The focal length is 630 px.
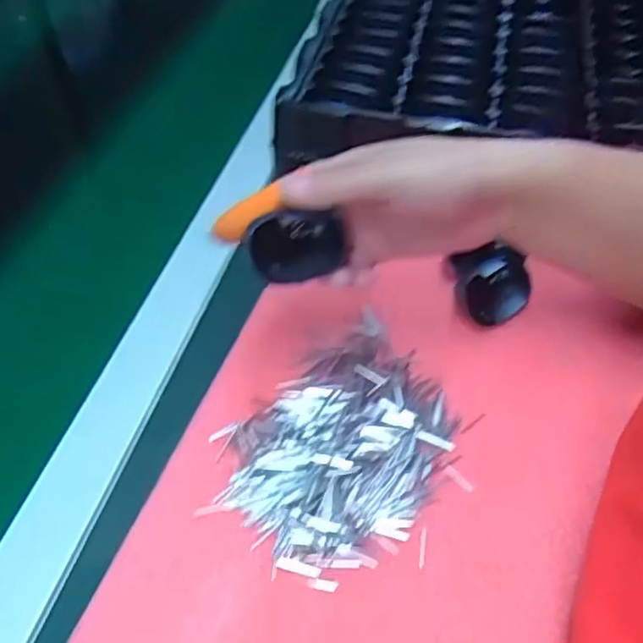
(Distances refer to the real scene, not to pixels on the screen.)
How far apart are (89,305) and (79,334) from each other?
0.064 metres

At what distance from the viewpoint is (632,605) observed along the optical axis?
9.12 inches

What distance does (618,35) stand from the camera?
1.923ft

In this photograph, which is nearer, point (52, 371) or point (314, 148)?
point (314, 148)

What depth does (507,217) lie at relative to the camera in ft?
1.116

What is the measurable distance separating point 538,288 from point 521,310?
0.065 ft

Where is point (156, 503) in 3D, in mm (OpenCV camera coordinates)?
(-88, 97, 336)

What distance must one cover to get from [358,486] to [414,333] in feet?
0.384

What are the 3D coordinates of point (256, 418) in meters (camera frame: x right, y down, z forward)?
(-0.038, 0.056, 0.365)

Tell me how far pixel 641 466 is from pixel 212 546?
0.676ft

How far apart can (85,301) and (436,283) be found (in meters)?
0.837

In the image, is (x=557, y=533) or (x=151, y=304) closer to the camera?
(x=557, y=533)

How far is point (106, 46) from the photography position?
4.260 ft

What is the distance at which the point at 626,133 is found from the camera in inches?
17.90

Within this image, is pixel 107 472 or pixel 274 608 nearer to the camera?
pixel 274 608

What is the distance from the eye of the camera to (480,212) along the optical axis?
13.20 inches

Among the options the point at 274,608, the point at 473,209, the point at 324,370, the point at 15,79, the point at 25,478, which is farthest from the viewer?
the point at 25,478

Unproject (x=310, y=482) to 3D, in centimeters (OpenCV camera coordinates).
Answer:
(-0.6, 8.6, 33.7)

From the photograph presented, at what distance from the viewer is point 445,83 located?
493 millimetres

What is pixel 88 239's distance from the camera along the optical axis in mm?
1100

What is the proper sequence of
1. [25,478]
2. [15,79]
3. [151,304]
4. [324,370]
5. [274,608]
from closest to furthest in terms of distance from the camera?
[274,608], [324,370], [151,304], [15,79], [25,478]

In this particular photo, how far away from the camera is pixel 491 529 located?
1.071 feet

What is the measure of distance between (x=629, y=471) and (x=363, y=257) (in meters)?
0.181
